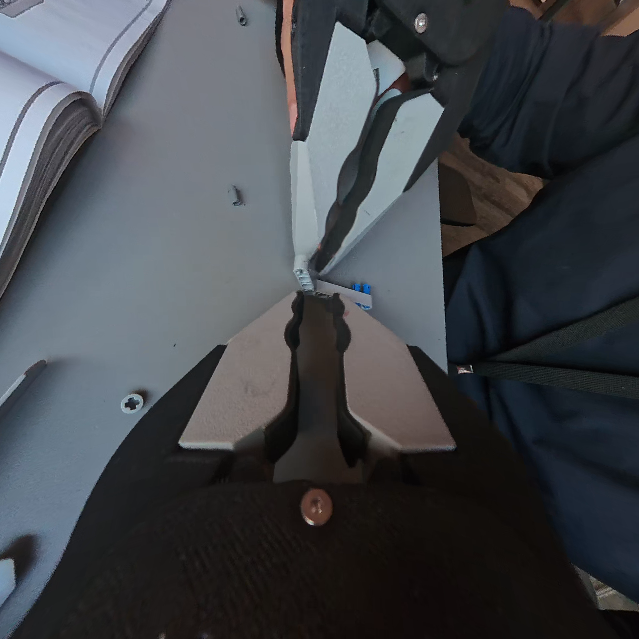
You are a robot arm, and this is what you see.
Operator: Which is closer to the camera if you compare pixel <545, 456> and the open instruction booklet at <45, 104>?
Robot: open instruction booklet at <45, 104>
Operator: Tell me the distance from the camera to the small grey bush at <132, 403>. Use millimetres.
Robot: 109
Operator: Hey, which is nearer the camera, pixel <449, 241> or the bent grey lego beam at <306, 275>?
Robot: bent grey lego beam at <306, 275>
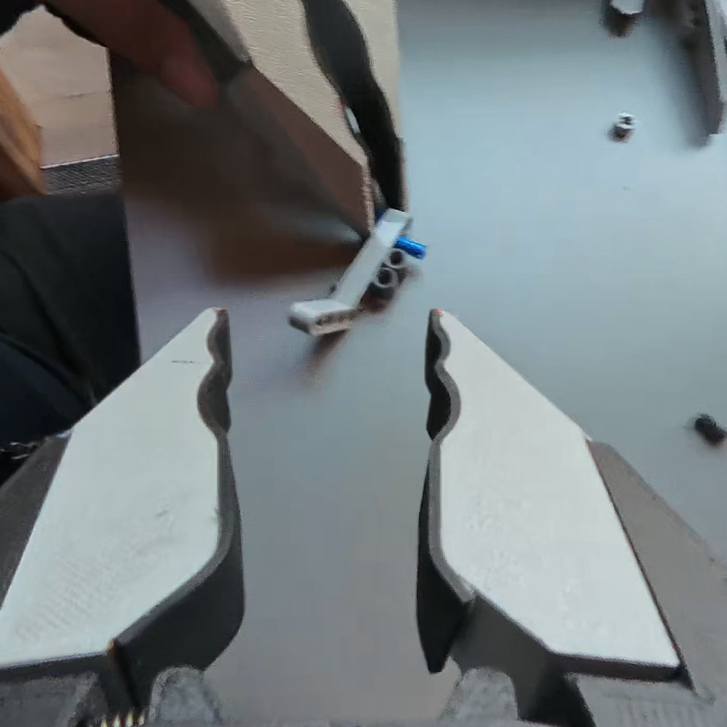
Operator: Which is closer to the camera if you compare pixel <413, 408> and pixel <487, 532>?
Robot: pixel <487, 532>
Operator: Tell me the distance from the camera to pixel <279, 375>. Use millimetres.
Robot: 186
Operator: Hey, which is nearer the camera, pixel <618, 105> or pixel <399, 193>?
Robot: pixel <399, 193>
